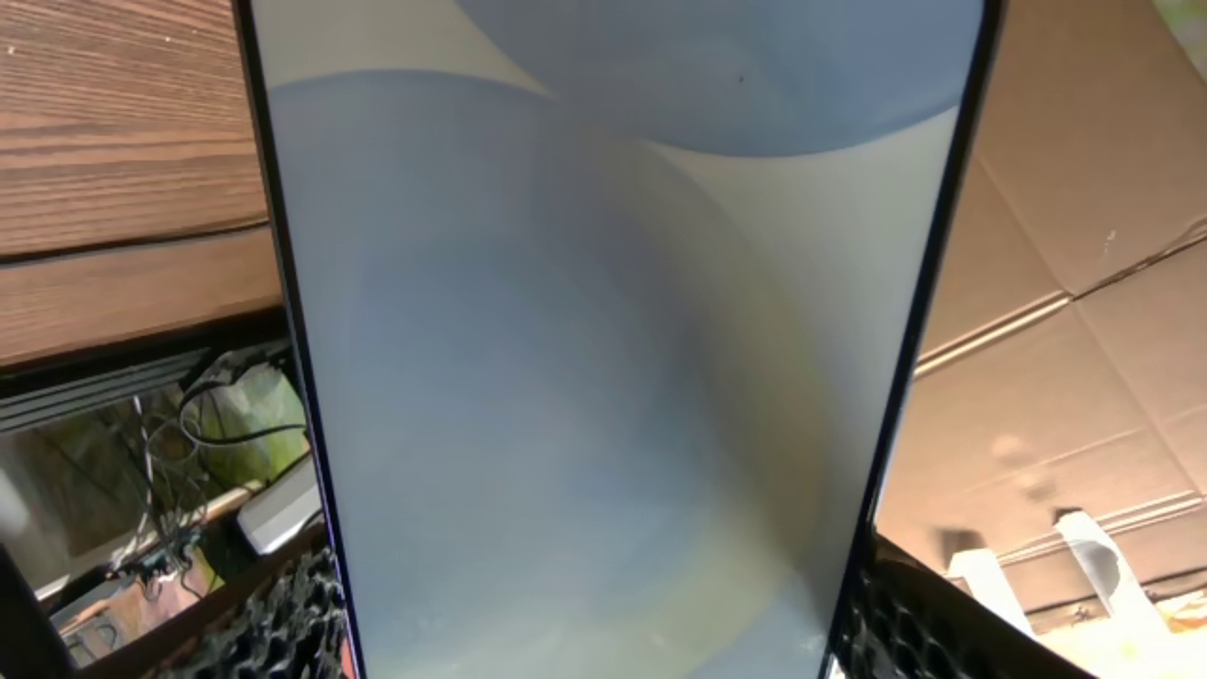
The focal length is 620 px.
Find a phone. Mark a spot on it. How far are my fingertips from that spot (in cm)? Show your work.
Where the fingertips would meet: at (599, 557), depth ~ 9.5 cm
Phone: at (613, 191), depth ~ 6.6 cm
Ahead = object depth - fingertip depth = 6.6 - 9.5 = -2.9 cm
Right of the fingertips ~ 0.2 cm
Down from the fingertips ~ -5.0 cm
Straight-line distance = sqrt(ahead**2 + right**2 + down**2) = sqrt((-2.9)**2 + 0.2**2 + (-5.0)**2) = 5.8 cm
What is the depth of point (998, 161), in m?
0.781
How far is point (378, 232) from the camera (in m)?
0.068
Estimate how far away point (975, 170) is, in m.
0.795
